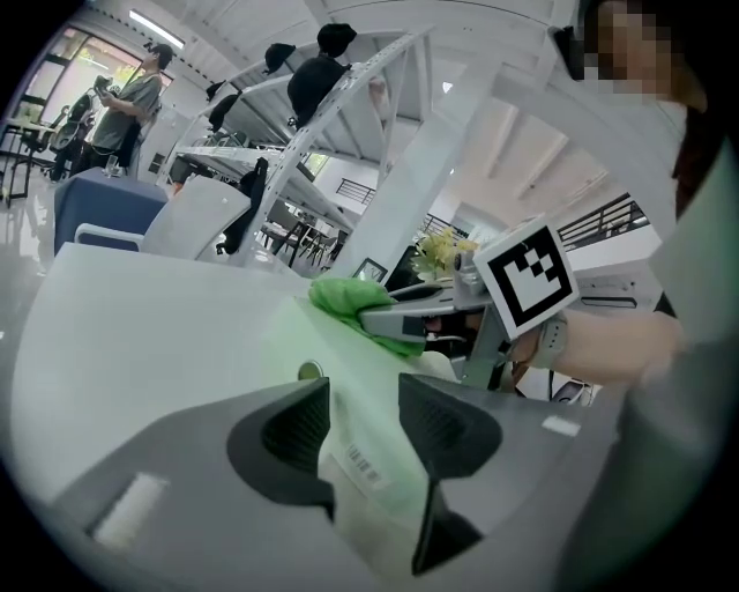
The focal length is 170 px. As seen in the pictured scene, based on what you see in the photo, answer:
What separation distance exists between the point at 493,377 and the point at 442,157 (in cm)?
92.5

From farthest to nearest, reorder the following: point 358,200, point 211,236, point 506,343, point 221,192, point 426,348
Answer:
1. point 358,200
2. point 221,192
3. point 211,236
4. point 426,348
5. point 506,343

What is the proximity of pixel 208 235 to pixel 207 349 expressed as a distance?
35.6 centimetres

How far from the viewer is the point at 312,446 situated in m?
0.069

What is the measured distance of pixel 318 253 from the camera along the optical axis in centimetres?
382.5

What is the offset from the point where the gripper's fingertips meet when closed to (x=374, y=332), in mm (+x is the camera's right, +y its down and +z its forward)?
(4, -12, 66)

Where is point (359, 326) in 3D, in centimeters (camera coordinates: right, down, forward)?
(-0.4, 3.7, 18.5)

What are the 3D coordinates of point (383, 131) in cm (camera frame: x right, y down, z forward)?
(9.5, -72.4, 61.3)

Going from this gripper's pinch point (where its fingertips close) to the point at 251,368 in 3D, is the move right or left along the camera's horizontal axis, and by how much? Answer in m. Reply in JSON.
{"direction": "left", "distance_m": 0.107}

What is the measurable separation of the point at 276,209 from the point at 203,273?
1.268 m

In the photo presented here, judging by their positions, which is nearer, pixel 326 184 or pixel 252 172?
pixel 252 172

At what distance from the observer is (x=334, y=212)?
26.78 inches

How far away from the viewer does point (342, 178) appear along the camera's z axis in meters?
6.020

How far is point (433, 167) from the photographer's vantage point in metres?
0.674

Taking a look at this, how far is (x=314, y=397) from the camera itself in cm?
7.8

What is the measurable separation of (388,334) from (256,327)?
0.150m

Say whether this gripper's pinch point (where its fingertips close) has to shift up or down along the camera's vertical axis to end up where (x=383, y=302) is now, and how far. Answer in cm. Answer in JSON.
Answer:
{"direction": "up", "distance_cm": 4.3}

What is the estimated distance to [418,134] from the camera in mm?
690

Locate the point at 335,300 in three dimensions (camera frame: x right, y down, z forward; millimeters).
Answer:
(-28, 8, 176)

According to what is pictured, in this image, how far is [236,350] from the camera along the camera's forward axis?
13.7 cm

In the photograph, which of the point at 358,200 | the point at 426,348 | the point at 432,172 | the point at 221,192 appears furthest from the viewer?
the point at 358,200

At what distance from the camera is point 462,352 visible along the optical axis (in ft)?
0.484

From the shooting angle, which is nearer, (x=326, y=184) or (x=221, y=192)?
(x=221, y=192)

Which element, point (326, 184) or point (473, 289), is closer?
point (473, 289)

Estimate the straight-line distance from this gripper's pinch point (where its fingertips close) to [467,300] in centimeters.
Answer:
9.1

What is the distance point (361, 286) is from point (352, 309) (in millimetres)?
26
